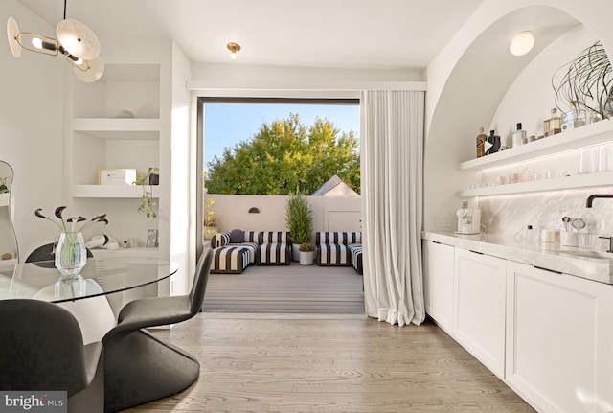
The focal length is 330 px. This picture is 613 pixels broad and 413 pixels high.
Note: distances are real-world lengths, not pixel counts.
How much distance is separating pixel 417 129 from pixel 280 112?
687 centimetres

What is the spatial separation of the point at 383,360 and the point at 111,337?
1.89 metres

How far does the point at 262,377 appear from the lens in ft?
7.46

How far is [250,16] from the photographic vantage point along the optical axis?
105 inches

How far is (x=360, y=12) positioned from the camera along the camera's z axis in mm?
2596

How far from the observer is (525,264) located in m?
1.96

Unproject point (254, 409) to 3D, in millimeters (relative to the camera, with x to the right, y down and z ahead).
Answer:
(-304, 1183, 1907)

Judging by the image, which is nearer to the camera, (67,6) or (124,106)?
(67,6)

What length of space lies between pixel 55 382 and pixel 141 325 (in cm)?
66

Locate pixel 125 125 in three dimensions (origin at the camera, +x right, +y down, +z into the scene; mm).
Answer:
(-1731, -781, 3139)

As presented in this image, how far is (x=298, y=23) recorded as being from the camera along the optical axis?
2.74 meters

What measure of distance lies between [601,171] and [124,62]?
154 inches

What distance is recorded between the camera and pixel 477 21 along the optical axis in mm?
2551

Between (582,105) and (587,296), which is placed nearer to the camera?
(587,296)

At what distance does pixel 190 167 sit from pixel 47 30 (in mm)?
1663

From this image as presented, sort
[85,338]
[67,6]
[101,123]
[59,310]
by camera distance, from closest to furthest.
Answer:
[59,310]
[85,338]
[67,6]
[101,123]

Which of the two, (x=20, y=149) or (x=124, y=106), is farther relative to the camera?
(x=124, y=106)

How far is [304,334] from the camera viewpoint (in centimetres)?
304

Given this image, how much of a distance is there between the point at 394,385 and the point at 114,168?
3441 mm

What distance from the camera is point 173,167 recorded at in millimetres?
3133

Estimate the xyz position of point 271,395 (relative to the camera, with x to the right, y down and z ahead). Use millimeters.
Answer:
(-220, 1187, 2059)

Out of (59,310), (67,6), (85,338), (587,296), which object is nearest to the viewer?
(59,310)

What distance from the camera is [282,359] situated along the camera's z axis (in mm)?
2529
